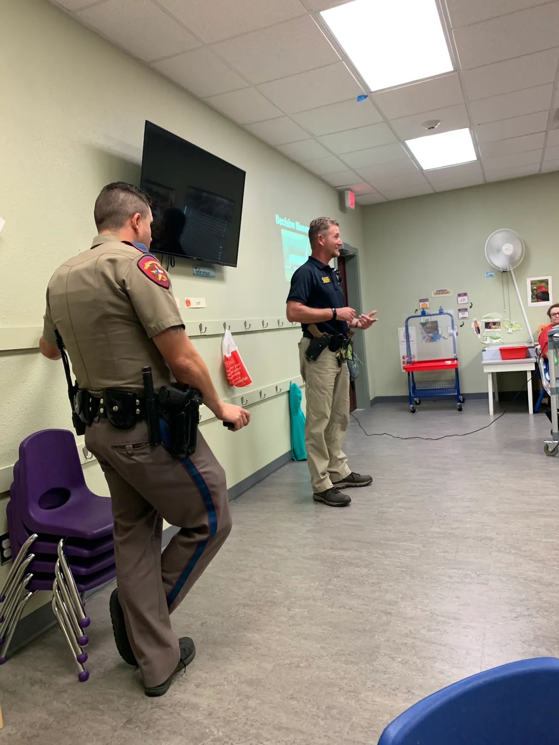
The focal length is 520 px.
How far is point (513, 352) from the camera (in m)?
5.695
